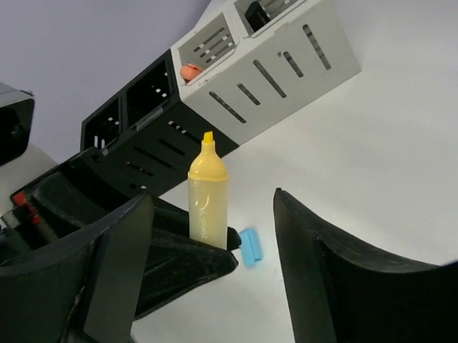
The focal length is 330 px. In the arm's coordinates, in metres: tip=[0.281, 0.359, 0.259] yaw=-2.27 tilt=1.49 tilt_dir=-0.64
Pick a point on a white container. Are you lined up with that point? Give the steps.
White container: pixel (288, 65)
Going straight down, the gripper lands at: (359, 288)
Offset right in the picture: about 0.000 m
Offset up in the picture: about 0.226 m
Picture right, in the arm's axes = (cos(yaw), sin(yaw)) = (cos(-2.27), sin(-2.27)) = (-0.644, -0.765)
Picture up, in the arm's axes = (-sin(yaw), cos(yaw)) = (0.765, -0.644)
Move = offset right * picture right + offset up * picture up = 0.000 * (-0.644, -0.765) + 0.226 * (0.765, -0.644) = (0.173, -0.146) m
Target = tip + move = (0.281, 0.359) + (0.173, -0.146) = (0.454, 0.213) m
Length of the move = sqrt(0.173^2 + (-0.146)^2) = 0.226 m
Lined up (within 0.02 m)? 0.226 >= 0.02, so no
